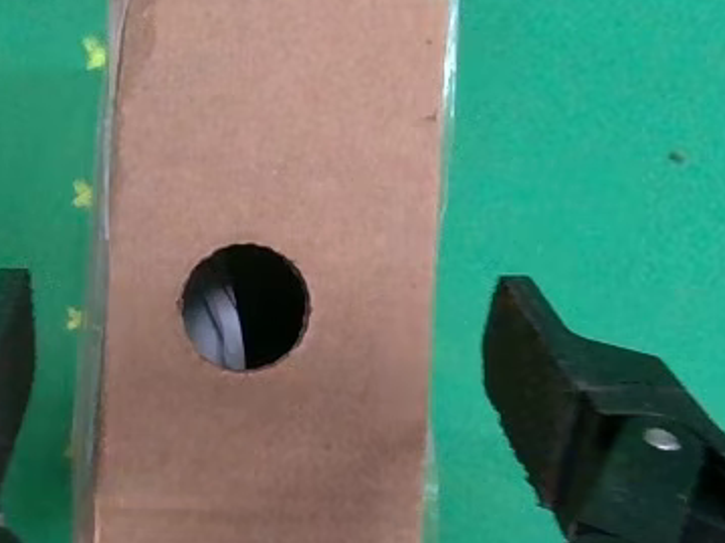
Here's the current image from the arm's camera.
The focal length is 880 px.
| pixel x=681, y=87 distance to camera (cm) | 43.0 |
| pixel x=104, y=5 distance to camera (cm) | 36.2 |
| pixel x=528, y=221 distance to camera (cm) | 41.3 |
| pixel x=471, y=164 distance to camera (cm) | 40.6 |
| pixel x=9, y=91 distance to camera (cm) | 35.2 |
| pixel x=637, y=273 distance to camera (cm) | 42.6 |
